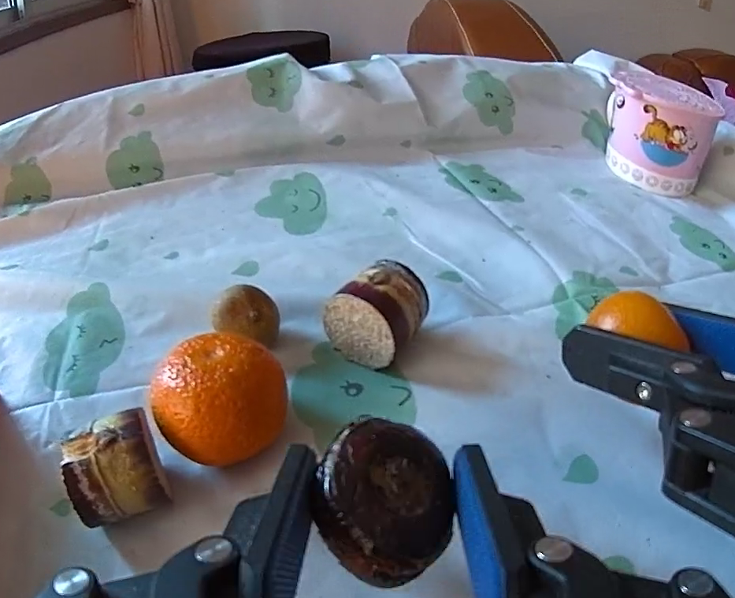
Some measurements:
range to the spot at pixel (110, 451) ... 12.1 cm
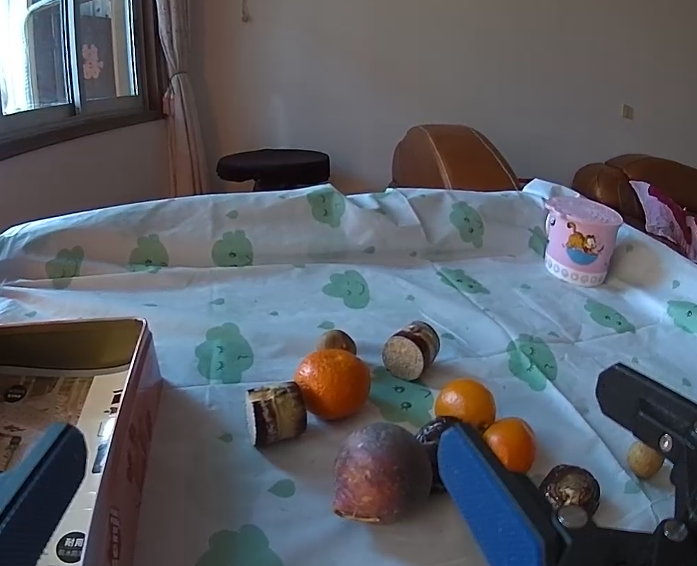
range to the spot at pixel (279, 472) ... 21.1 cm
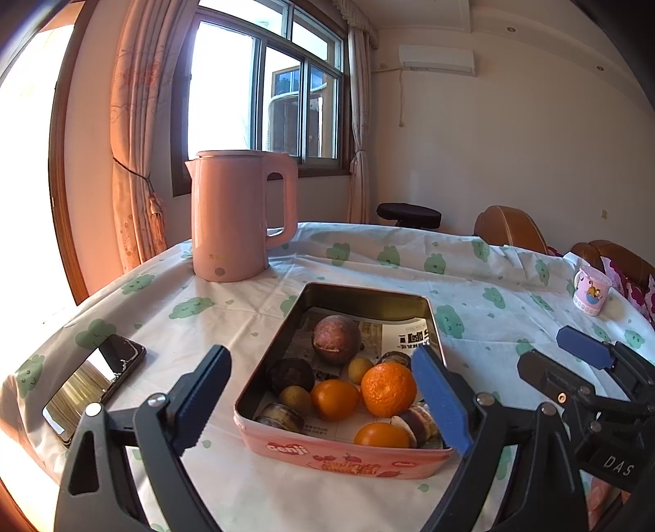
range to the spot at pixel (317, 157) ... 196.6 cm
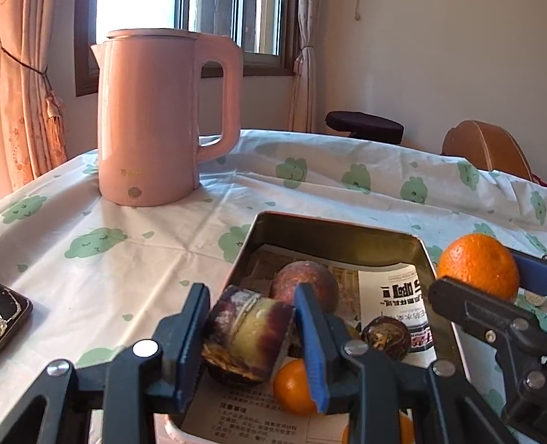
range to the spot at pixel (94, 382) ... 6.4 cm
